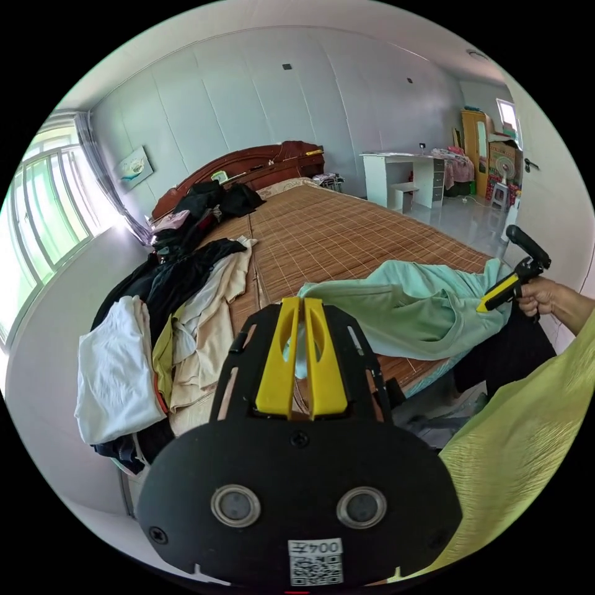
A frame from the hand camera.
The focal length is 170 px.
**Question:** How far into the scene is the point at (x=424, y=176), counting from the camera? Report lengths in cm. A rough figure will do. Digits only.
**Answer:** 158

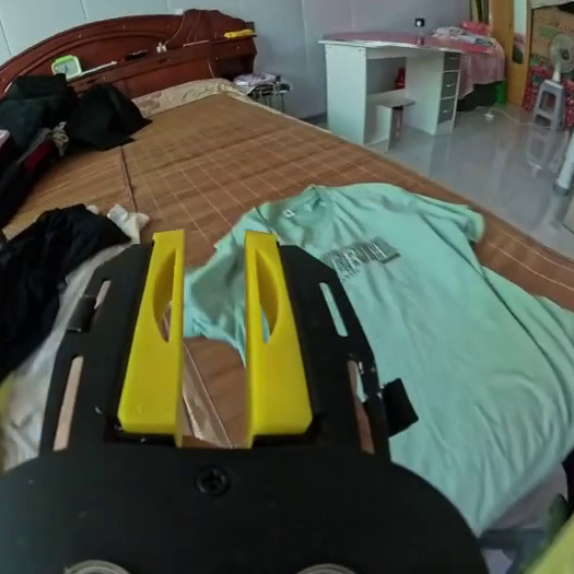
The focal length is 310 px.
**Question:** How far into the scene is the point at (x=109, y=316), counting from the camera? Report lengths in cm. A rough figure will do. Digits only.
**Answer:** 8

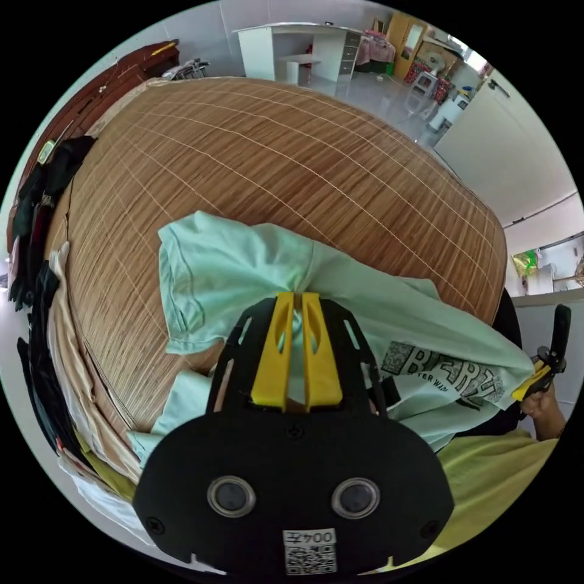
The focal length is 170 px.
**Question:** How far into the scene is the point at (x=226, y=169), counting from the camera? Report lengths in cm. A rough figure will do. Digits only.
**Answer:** 19

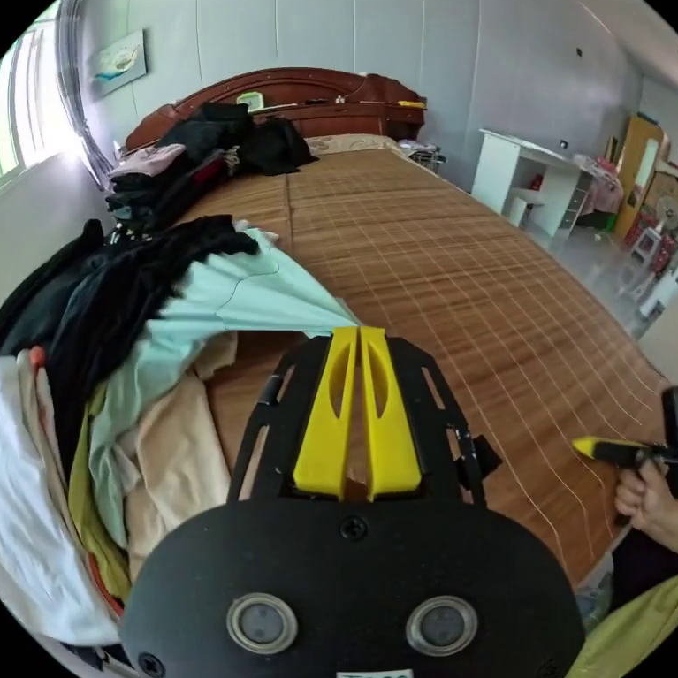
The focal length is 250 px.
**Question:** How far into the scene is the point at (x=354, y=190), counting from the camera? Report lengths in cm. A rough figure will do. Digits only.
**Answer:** 82

